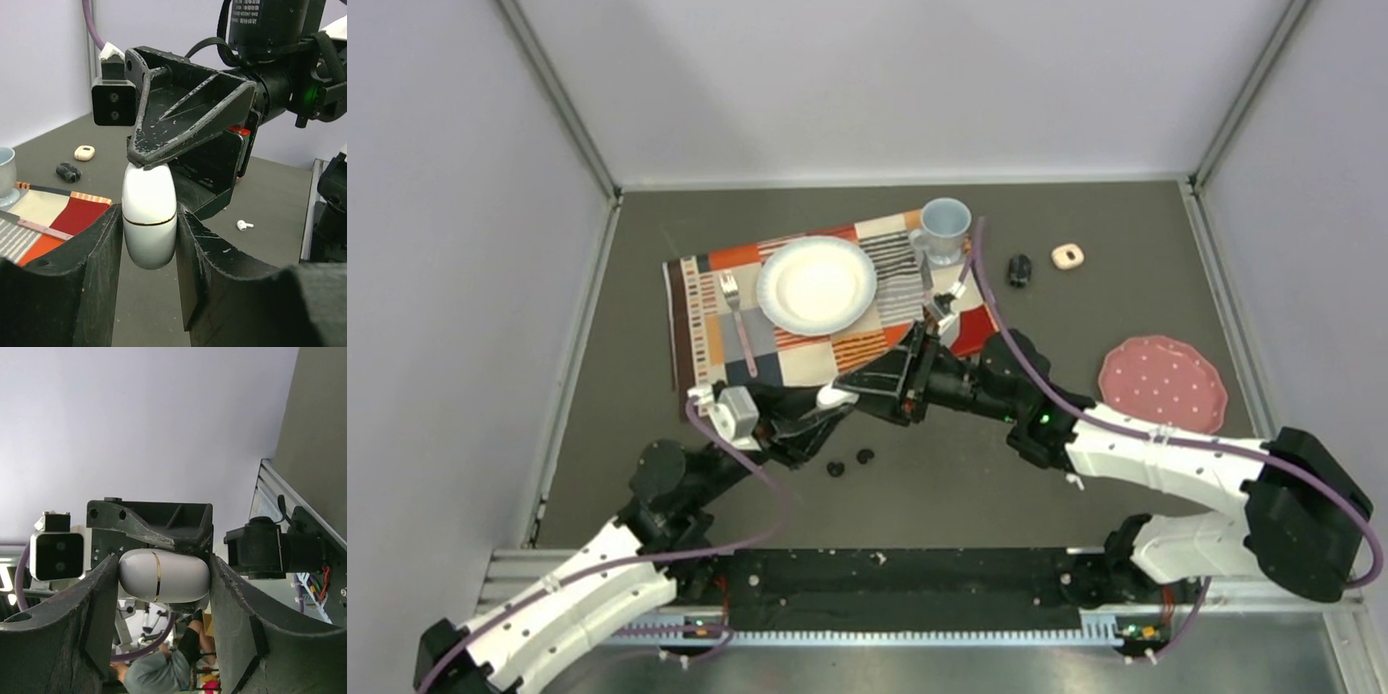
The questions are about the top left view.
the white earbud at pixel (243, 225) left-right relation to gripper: right
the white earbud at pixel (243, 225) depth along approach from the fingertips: 7.0 in
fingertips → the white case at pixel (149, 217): 1.5 in
